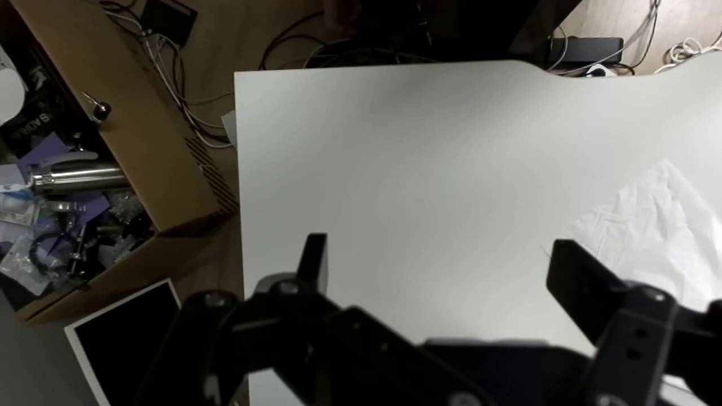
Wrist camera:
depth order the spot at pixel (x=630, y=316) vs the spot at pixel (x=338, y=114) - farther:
spot at pixel (x=338, y=114)
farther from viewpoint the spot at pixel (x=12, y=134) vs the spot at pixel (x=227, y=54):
spot at pixel (x=227, y=54)
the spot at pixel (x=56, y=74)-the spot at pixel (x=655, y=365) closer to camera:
spot at pixel (x=655, y=365)
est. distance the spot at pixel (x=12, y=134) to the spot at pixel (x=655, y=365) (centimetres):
146.8
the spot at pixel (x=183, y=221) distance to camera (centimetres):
116.3
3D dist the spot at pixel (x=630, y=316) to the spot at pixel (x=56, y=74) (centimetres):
137.0
